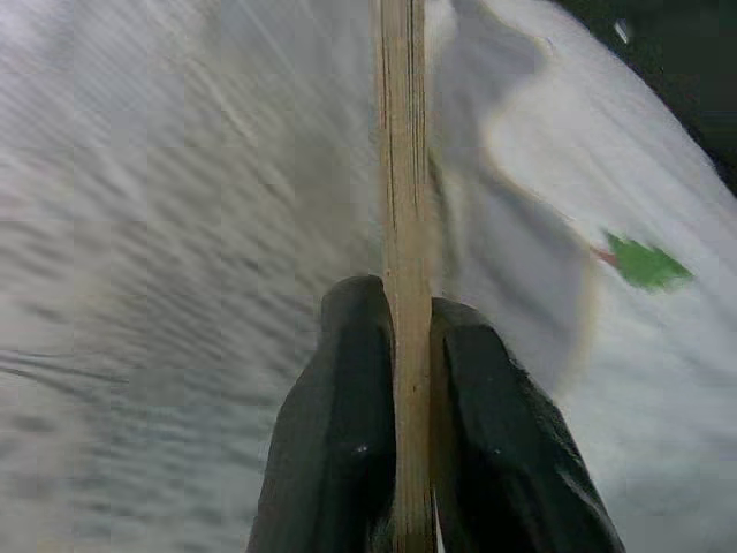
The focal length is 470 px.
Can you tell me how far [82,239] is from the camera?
0.618ft

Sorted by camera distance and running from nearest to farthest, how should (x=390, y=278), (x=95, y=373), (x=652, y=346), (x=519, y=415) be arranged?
(x=519, y=415)
(x=390, y=278)
(x=95, y=373)
(x=652, y=346)

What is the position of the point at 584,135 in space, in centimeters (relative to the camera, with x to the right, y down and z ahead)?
(15.1, -9.8, 32.7)

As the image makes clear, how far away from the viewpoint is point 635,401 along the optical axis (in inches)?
9.27

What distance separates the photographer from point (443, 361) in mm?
71

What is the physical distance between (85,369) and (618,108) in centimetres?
36.0

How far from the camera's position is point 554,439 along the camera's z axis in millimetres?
61

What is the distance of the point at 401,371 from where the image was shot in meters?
0.080

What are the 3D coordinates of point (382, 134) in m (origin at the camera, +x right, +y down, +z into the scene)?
(0.003, -0.029, 0.096)

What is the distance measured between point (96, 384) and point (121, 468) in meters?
0.030

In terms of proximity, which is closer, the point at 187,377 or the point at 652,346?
the point at 187,377

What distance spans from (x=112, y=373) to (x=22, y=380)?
26 mm

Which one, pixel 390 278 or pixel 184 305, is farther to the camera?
pixel 184 305

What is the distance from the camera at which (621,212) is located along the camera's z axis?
0.288 m

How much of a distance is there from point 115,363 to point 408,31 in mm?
151

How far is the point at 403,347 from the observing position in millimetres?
81

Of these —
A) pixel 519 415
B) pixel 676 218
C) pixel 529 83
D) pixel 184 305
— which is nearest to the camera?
pixel 519 415

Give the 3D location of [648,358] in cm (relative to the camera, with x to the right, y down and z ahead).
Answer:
(14.5, 4.3, 24.2)

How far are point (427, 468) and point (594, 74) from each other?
0.376m

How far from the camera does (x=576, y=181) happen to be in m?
0.310

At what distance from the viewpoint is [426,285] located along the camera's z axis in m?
0.085

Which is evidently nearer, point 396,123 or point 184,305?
point 396,123

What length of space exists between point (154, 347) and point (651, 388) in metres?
0.234
